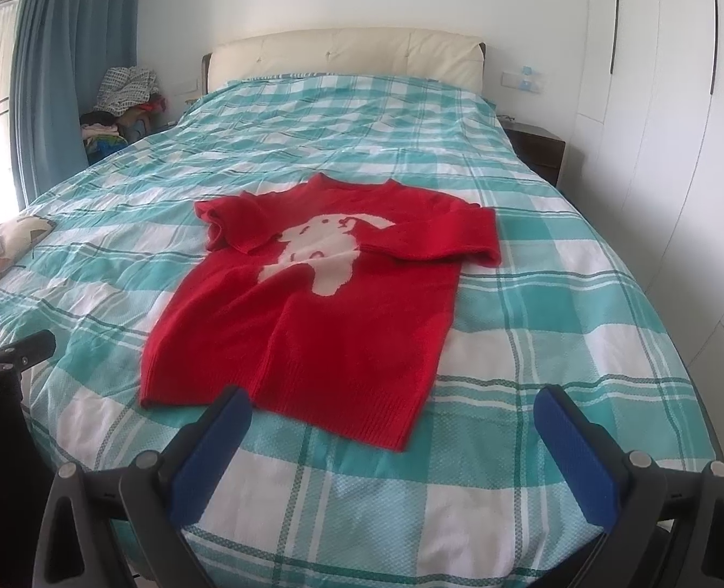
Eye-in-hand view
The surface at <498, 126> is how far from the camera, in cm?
129.9
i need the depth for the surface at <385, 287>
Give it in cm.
38.1
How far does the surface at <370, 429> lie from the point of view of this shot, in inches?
9.4
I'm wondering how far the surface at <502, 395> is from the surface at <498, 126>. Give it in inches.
56.5
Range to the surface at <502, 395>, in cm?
26.3
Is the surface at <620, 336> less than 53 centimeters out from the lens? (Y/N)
Y
